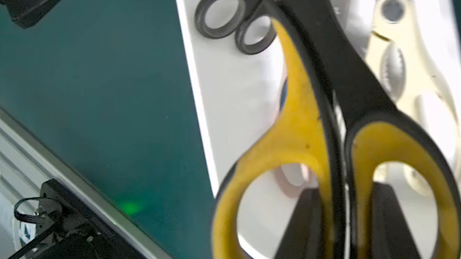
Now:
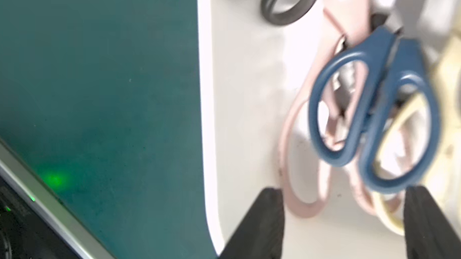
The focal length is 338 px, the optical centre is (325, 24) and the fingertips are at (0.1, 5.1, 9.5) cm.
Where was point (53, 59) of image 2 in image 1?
[114, 112]
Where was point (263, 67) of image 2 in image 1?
[247, 87]
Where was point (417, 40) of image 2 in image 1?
[350, 45]
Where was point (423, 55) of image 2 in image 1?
[353, 55]
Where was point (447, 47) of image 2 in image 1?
[370, 44]
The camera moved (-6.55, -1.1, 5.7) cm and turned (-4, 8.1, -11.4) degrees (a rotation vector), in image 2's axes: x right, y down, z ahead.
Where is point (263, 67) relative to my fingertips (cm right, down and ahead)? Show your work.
Same point in image 1: (247, 87)
Lens distortion: small
Corrected for the turn = (247, 87) rotated by (4, -8.1, 11.4) degrees = (187, 43)
Disparity in x = 187 − 263 = -76 px
Pixels from centre = 187 − 325 = -138 px
Depth = (focal length × move right − pixels from centre × move ahead) ÷ disparity = (338 × (-6.55) − (-138) × 5.7) ÷ (-76) = (-2213.9 − (-786.6)) ÷ (-76) = -1427.3 ÷ (-76) = 18.8 cm
Right of the camera ≈ -3.4 cm
Down from the camera ≈ 2.2 cm
Offset = (right, down, depth) − fingertips = (-3.4, 2.2, 18.8) − (0.1, 5.1, 9.5) = (-3.5, -2.9, 9.3) cm
Between the fingers? no
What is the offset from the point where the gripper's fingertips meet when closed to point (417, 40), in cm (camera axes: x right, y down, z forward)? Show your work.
Same point in image 1: (350, 45)
Lens distortion: small
Corrected for the turn = (350, 45) rotated by (4, -8.1, 11.4) degrees = (300, 21)
Disparity in x = 300 − 417 = -117 px
Pixels from centre = 300 − 325 = -25 px
Depth = (focal length × move right − pixels from centre × move ahead) ÷ disparity = (338 × (-6.55) − (-25) × 5.7) ÷ (-117) = (-2213.9 − (-142.5)) ÷ (-117) = -2071.4 ÷ (-117) = 17.7 cm
Right of the camera = (x − centre x) × depth ÷ focal length = (417 − 325) × 17.7 ÷ 338 = 4.8 cm
Down from the camera = (y − centre y) × depth ÷ focal length = (40 − 24) × 17.7 ÷ 338 = 0.8 cm
Offset = (right, down, depth) − fingertips = (4.8, 0.8, 17.7) − (0.1, 5.1, 9.5) = (4.7, -4.3, 8.2) cm
Between the fingers? no
